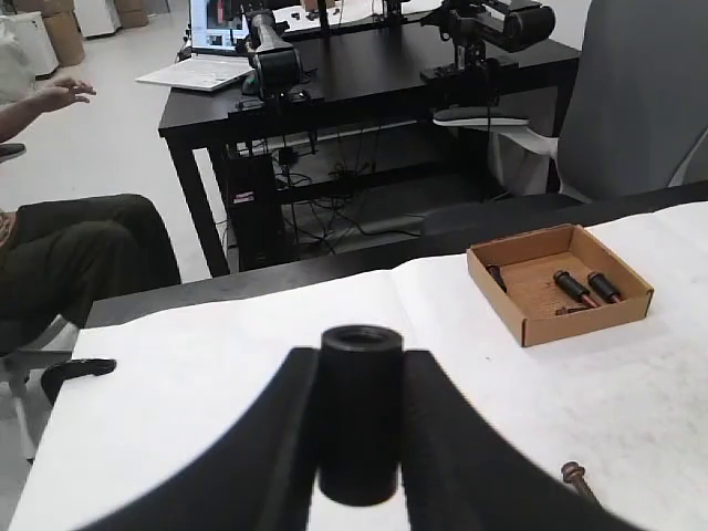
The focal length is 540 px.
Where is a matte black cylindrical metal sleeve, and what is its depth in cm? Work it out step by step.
Location: (361, 437)
Edge pixels: (356, 506), (361, 326)
Span in pixels = √((361 - 356)² + (506 - 326)²) = 180 px
Real span ≈ 3.5 cm
Distance = focal length · real span / span in pixels = 540 · 3.5 / 180 = 10.5 cm
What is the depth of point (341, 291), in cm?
72.7
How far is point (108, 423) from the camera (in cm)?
57.4
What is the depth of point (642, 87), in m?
1.149
